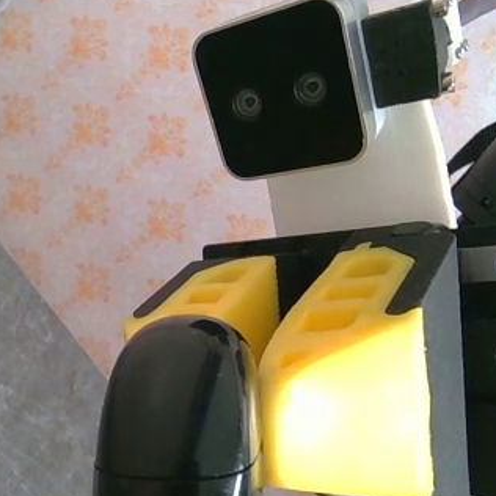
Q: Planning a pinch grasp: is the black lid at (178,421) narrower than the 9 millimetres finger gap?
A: no
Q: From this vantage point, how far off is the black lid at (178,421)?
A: about 84 millimetres
